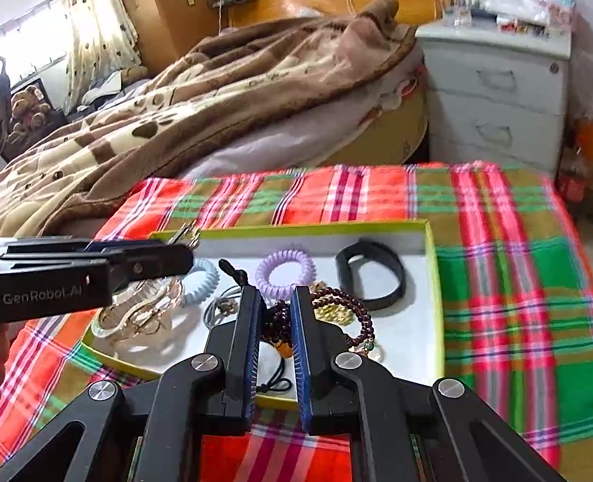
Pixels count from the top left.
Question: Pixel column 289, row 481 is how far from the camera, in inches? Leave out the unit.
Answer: 6.5

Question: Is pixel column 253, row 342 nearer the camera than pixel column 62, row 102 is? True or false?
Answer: true

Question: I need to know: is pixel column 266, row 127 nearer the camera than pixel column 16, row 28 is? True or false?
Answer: true

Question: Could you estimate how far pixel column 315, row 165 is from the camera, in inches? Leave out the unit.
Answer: 27.1

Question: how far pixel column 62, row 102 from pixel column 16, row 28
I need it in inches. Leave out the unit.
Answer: 30.8

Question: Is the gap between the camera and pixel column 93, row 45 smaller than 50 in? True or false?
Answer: false

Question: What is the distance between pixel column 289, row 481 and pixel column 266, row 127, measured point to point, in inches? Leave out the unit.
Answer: 22.5

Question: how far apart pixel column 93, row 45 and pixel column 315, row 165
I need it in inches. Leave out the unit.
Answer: 91.2

